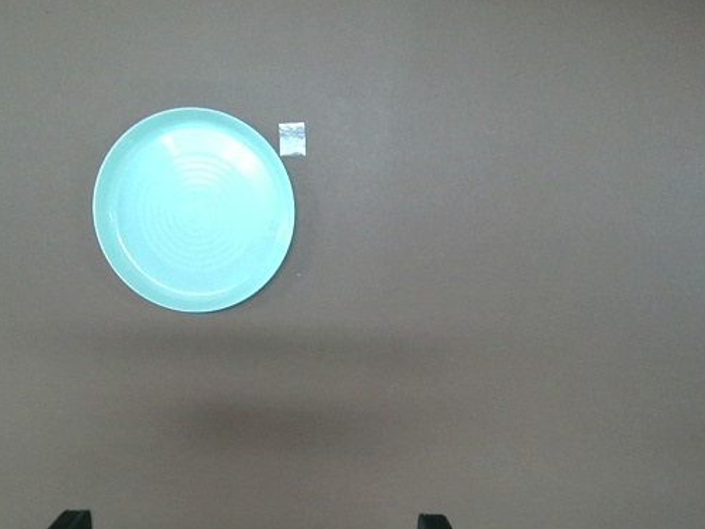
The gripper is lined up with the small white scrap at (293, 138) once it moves one centimetre right and twenty centimetres up.
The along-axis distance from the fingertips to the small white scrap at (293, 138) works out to thirty-six centimetres.
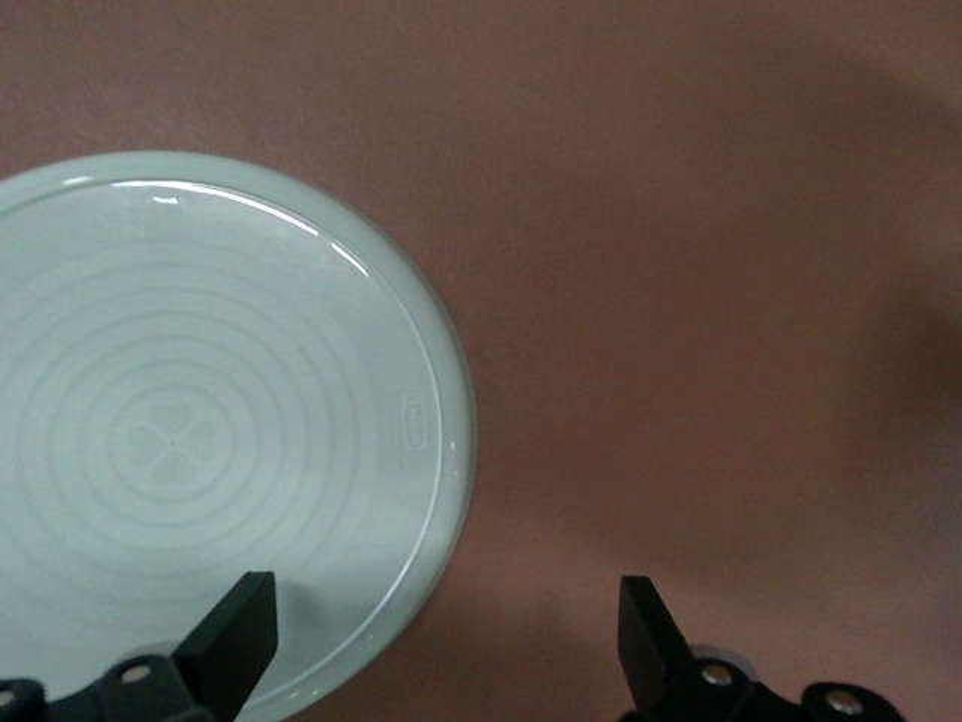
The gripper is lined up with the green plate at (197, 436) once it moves eight centimetres left and four centimetres up.
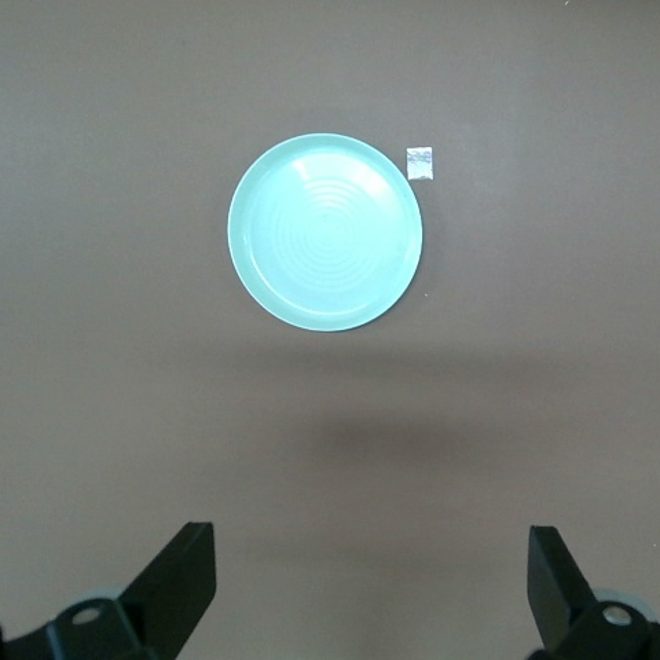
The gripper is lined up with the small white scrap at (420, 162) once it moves two centimetres right and twenty centimetres up.
